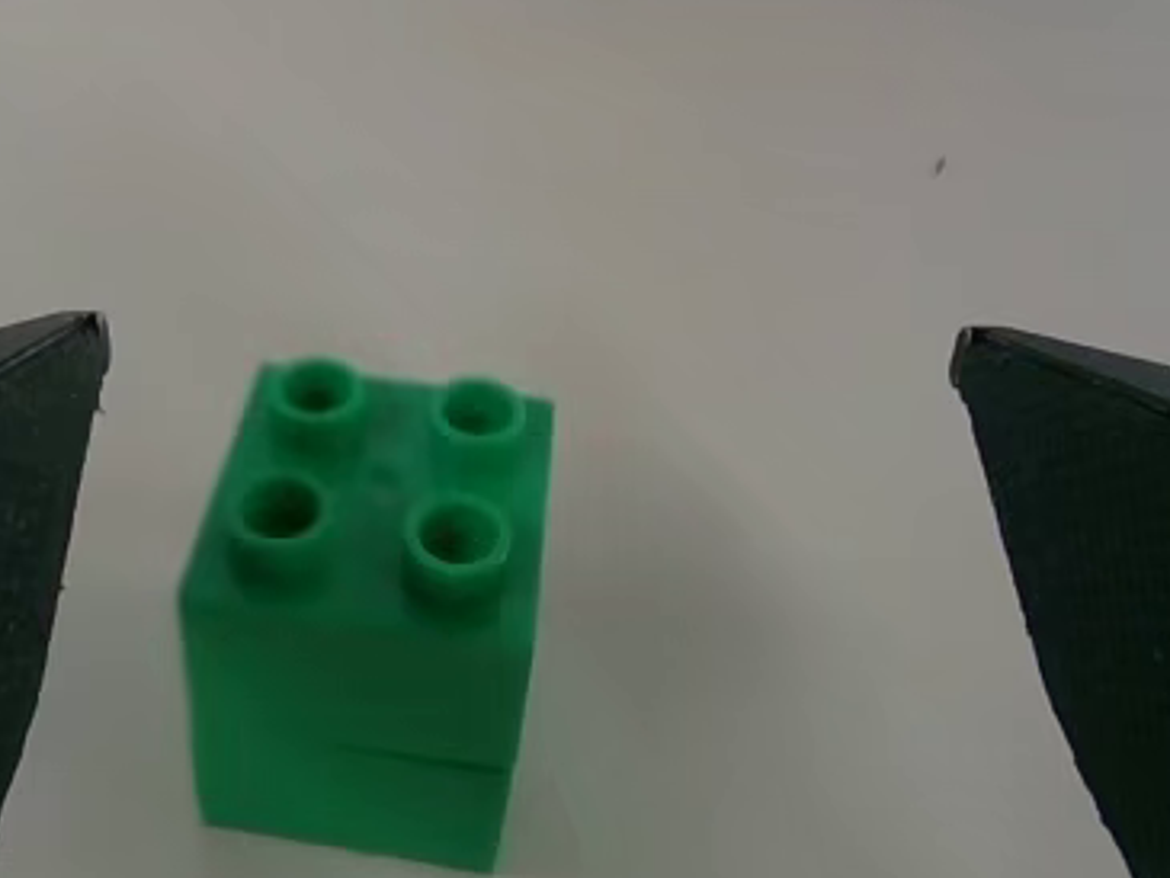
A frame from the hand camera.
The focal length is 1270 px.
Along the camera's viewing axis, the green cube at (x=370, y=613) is 0.109 m out.
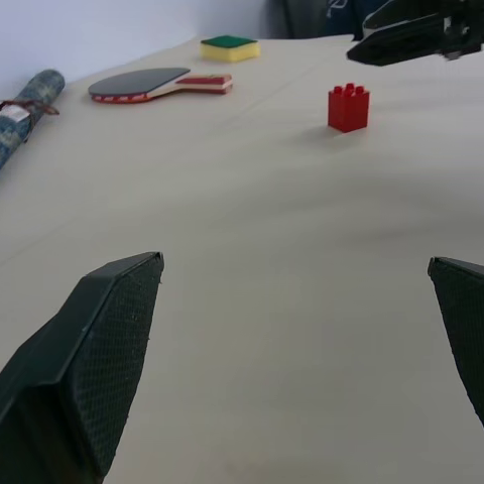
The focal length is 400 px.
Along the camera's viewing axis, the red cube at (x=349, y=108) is 0.405 m out.
